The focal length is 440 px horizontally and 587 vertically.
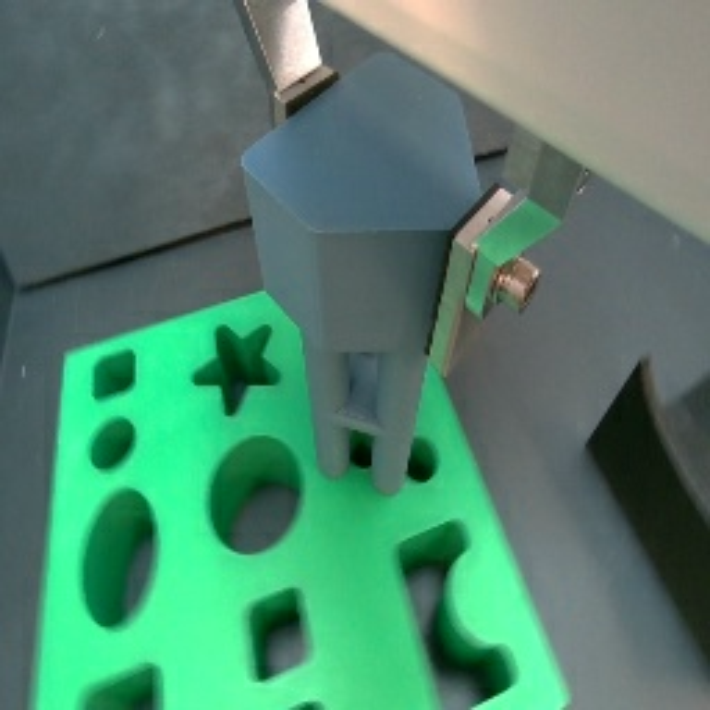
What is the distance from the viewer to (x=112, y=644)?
0.674 feet

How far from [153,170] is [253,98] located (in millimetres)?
102

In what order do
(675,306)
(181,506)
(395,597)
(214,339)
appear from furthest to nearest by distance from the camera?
(675,306)
(214,339)
(181,506)
(395,597)

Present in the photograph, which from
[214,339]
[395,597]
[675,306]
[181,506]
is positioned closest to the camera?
[395,597]

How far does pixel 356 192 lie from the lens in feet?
0.392

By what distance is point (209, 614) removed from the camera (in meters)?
0.211

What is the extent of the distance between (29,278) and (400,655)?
1.262 ft

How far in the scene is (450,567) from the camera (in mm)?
257

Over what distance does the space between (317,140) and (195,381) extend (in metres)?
0.184

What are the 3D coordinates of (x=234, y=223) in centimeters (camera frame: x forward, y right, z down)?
(41.7, -10.8, -9.7)

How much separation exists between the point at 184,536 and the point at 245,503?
59mm

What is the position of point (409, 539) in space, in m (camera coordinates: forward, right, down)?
(0.227, 0.033, 0.071)

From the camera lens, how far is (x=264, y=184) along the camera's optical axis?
12.1 centimetres

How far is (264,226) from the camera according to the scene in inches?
5.20

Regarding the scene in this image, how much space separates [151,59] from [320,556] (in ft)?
1.132

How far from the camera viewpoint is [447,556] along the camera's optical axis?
25.6cm

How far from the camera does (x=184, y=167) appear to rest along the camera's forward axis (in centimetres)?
39.3

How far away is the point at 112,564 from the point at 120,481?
0.130 feet

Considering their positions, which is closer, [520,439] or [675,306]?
[520,439]

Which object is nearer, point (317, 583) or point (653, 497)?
point (317, 583)

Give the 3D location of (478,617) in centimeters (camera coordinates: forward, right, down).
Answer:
(20.8, 6.3, 9.4)

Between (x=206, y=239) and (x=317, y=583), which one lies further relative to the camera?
(x=206, y=239)

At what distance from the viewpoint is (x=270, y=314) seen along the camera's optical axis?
0.977ft
